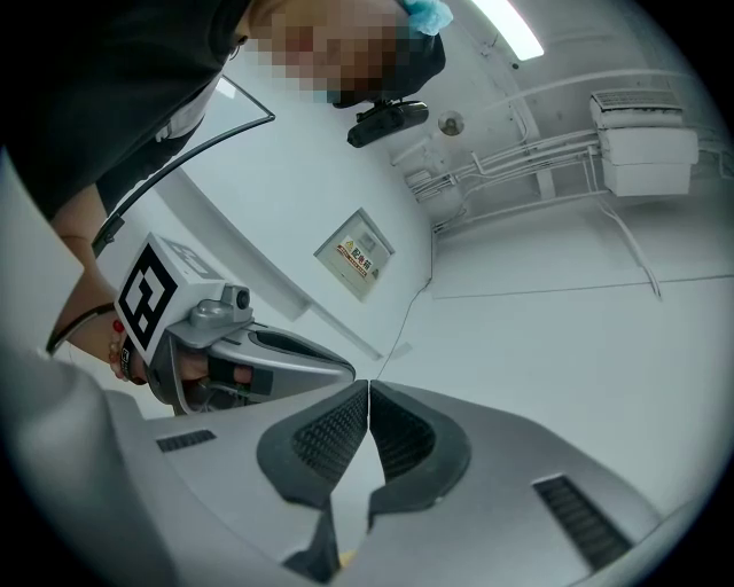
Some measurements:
**Give me the range from the camera to point x=507, y=289.**
105.6 cm

**Camera-to-point x=309, y=365 range?**
11.9 cm

**Is point x=274, y=150 nearer to the camera than point x=349, y=163, or the other way round?**
Point x=274, y=150

**Estimate the distance between the camera and point x=344, y=296.**
108.2 cm

**Along the viewing direction, how far away is point x=427, y=193?**
163.3 cm

**Depth of point x=507, y=227 from the viewer?**
141.2 cm

**How far would I have to move to get from point x=309, y=365 to point x=507, y=227 in a straight line?**
206.9 cm

